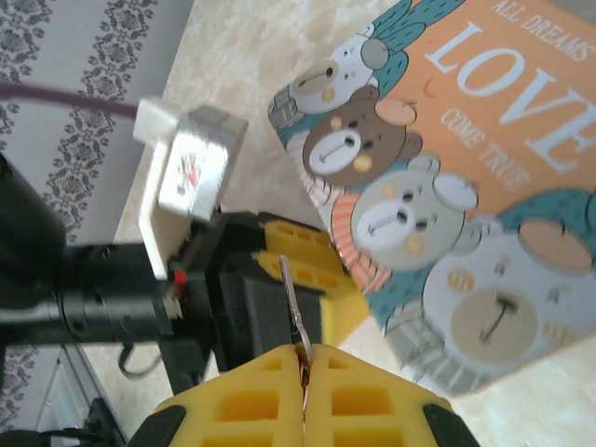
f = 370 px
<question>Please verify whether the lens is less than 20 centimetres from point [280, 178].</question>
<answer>Nope.</answer>
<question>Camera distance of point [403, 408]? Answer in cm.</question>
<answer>6.3 centimetres.</answer>
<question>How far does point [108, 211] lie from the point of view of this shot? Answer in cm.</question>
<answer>66.9 centimetres.</answer>
